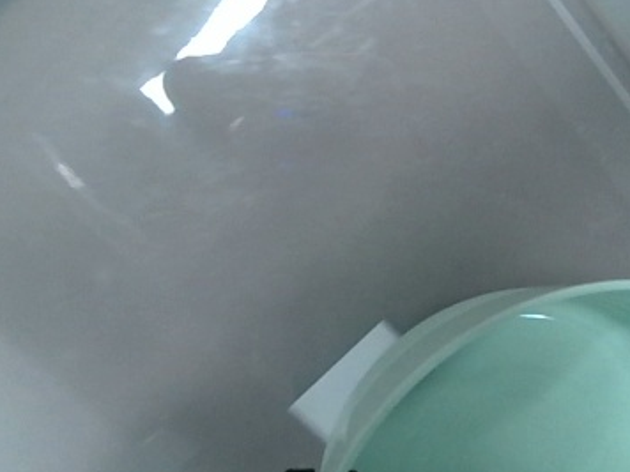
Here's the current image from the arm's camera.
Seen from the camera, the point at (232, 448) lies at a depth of 18.9 centimeters.
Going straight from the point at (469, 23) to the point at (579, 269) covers 7.2 centimeters.
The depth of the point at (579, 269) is 18.2 centimeters.
